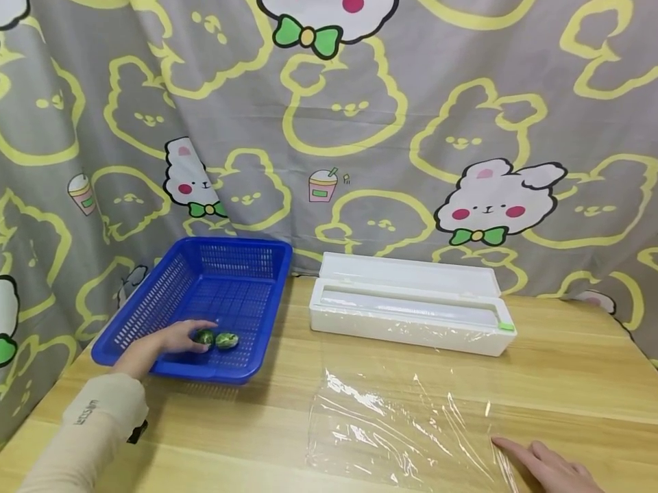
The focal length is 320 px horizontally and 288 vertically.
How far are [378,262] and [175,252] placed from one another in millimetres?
429

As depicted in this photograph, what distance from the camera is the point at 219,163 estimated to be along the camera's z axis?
0.57m

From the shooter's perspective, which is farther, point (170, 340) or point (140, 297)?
point (140, 297)

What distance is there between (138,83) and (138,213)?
302mm

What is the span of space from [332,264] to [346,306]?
0.11 metres

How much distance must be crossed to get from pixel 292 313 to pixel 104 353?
33.6 cm

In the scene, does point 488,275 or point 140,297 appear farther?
point 488,275

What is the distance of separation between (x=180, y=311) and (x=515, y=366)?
633mm

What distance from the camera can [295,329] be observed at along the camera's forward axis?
2.044 ft

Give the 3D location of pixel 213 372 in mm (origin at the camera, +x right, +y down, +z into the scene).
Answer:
(-161, 195, 429)

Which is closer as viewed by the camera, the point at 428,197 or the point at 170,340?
the point at 170,340

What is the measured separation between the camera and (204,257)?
2.355 ft

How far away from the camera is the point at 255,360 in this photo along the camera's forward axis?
0.45 metres

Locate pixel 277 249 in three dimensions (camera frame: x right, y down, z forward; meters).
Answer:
(-0.114, 0.007, 0.694)

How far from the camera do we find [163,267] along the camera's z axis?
24.04 inches

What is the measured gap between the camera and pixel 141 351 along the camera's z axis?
415 millimetres

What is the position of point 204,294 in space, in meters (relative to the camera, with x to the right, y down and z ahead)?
(-0.280, 0.120, 0.693)

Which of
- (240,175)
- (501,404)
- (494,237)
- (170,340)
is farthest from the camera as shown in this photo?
(494,237)

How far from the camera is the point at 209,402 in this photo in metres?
0.50

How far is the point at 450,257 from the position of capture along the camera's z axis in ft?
2.27

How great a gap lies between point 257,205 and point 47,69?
1.291 feet

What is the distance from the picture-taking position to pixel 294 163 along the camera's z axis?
0.60 m

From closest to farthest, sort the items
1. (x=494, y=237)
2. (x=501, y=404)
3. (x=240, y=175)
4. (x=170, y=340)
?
(x=170, y=340), (x=501, y=404), (x=240, y=175), (x=494, y=237)
